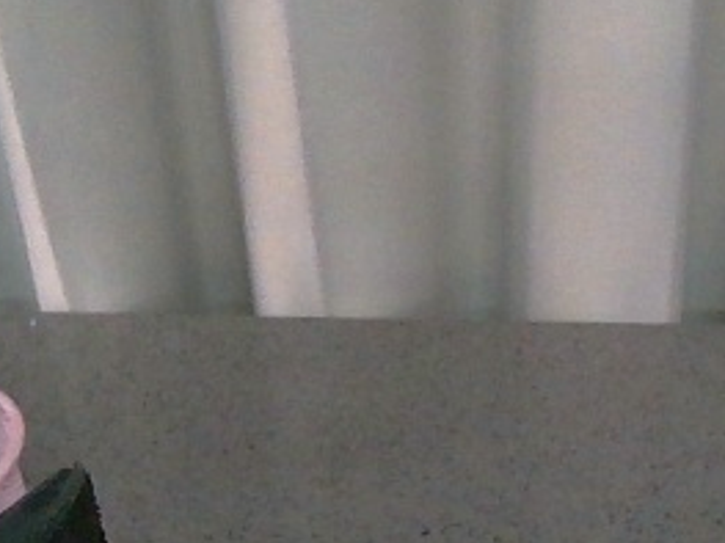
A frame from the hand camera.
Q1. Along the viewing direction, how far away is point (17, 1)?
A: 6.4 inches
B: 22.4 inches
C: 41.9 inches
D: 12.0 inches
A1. B: 22.4 inches

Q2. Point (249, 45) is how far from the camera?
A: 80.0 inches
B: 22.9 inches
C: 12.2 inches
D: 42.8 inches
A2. B: 22.9 inches

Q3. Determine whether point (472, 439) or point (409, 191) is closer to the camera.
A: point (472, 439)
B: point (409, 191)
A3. A: point (472, 439)

